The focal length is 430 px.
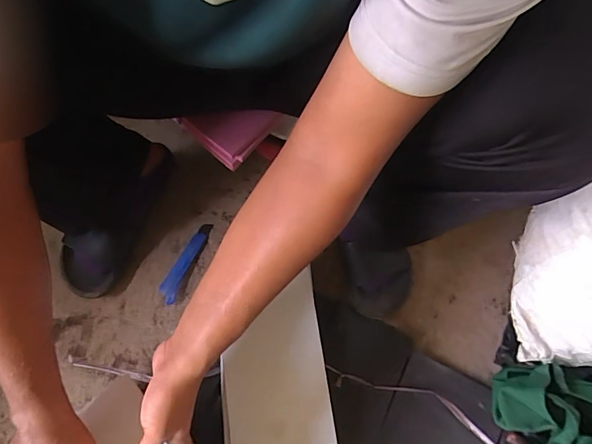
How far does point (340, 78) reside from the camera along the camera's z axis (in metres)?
0.335

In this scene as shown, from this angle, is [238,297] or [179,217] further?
[179,217]

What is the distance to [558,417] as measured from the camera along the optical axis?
0.641m

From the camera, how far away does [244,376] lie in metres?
0.651

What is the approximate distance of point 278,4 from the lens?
1.046ft

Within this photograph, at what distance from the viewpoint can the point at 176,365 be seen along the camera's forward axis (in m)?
0.425

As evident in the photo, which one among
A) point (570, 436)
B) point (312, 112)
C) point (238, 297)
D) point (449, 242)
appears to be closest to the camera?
point (312, 112)

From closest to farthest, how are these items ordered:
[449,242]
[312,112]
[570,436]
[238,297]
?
[312,112] < [238,297] < [570,436] < [449,242]

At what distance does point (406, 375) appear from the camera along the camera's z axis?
0.712 metres

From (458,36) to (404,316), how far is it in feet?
1.808

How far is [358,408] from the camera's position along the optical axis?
68.4 centimetres

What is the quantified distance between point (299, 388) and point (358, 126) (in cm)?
45.1

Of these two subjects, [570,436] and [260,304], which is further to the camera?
[570,436]

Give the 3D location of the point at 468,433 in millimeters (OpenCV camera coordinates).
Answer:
(261, 322, 682)

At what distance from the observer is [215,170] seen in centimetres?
79.6

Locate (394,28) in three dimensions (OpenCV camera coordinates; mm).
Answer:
(63, -126, 286)

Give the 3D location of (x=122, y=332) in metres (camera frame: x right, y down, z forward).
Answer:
(-0.289, 0.184, 0.699)

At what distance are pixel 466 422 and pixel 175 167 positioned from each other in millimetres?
637

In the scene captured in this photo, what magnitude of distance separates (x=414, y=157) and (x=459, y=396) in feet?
1.495

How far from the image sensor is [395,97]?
0.321 meters

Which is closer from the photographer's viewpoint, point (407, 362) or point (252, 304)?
point (252, 304)

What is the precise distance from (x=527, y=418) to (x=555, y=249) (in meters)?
0.248

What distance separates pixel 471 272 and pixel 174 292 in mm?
512
